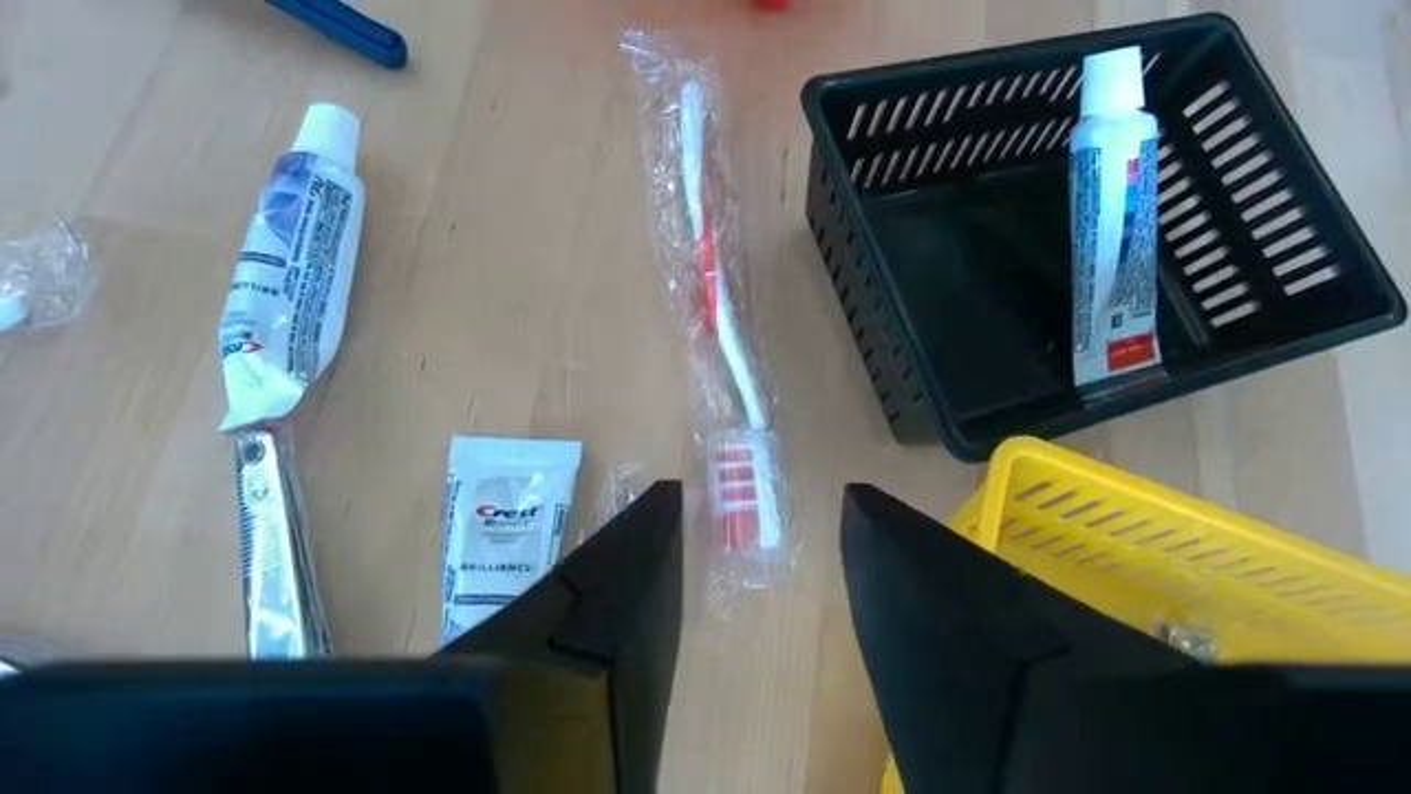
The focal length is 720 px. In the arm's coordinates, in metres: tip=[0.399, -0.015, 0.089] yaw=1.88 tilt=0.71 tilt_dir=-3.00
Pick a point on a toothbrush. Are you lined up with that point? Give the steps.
Toothbrush: at (741, 455)
Where the gripper would land if lowered vertically: (689, 576)
Offset right in the image ≈ 0.015 m
Offset up in the image ≈ 0.035 m
Image right, in the arm's axes = (cos(yaw), sin(yaw)) = (cos(1.88), sin(1.88)) = (-0.304, 0.953)
Image up, in the arm's axes = (-sin(yaw), cos(yaw)) = (-0.953, -0.304)
Move = offset right · image right + offset up · image up = 0.015 · (-0.304, 0.953) + 0.035 · (-0.953, -0.304) = (-0.038, 0.004) m
Target = tip + move = (0.399, -0.015) + (-0.038, 0.004) = (0.361, -0.011) m
Distance to move = √((-0.038)² + 0.004²) = 0.038 m
Lined up (within 0.02 m)? 0.038 ≥ 0.02, so no
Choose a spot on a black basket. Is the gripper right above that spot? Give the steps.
Black basket: at (938, 168)
Where the gripper would land if lowered vertically: (689, 576)
Offset right in the image ≈ 0.084 m
Offset up in the image ≈ 0.137 m
Image right, in the arm's axes = (cos(yaw), sin(yaw)) = (cos(1.88), sin(1.88)) = (-0.304, 0.953)
Image up, in the arm's axes = (-sin(yaw), cos(yaw)) = (-0.953, -0.304)
Move = offset right · image right + offset up · image up = 0.084 · (-0.304, 0.953) + 0.137 · (-0.953, -0.304) = (-0.156, 0.038) m
Target = tip + move = (0.399, -0.015) + (-0.156, 0.038) = (0.243, 0.023) m
Distance to move = √((-0.156)² + 0.038²) = 0.161 m
Lined up (within 0.02 m)? 0.161 ≥ 0.02, so no
